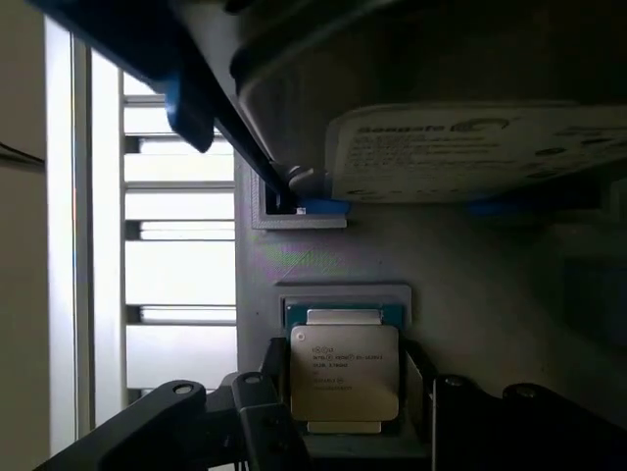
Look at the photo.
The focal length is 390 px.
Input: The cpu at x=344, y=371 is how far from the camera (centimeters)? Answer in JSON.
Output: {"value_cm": 13.6}
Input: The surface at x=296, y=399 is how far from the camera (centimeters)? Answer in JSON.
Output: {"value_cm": 13.5}
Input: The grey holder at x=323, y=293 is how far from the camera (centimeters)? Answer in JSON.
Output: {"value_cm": 16.0}
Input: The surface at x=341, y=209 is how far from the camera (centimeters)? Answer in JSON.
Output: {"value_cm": 15.8}
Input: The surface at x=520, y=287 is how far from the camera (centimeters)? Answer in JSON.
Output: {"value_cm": 16.7}
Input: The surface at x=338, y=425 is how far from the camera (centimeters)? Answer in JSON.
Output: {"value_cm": 13.5}
